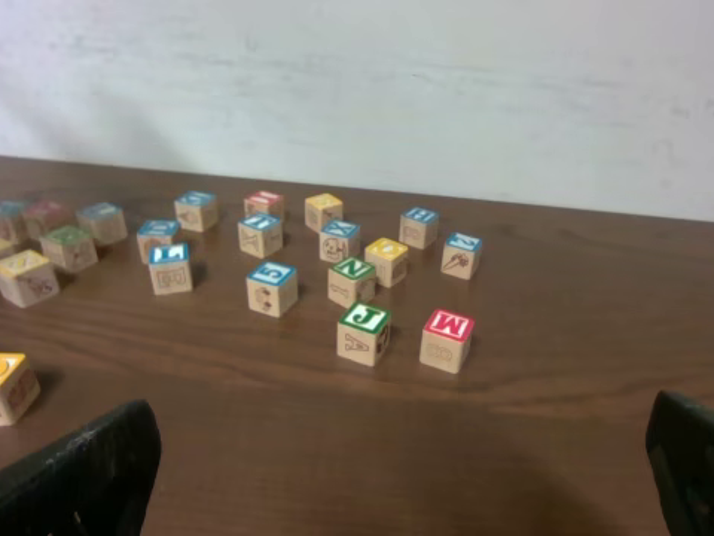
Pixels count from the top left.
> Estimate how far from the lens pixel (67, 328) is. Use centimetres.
~37.7 cm
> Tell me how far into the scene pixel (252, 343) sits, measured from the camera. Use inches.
~14.5 in
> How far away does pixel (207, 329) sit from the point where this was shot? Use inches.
~14.9 in
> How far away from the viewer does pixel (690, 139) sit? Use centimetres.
~53.6 cm
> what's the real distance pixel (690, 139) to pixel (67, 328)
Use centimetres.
~66.0 cm
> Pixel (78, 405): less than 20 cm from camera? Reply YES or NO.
NO
